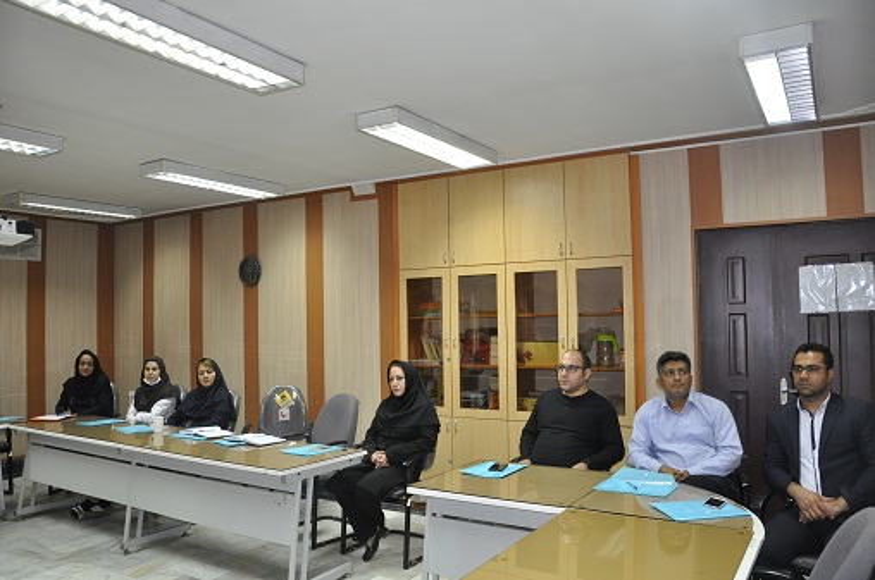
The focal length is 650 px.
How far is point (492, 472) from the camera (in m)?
3.52
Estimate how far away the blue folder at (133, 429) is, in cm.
494.7
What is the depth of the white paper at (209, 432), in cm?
481.6
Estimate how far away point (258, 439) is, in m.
4.50
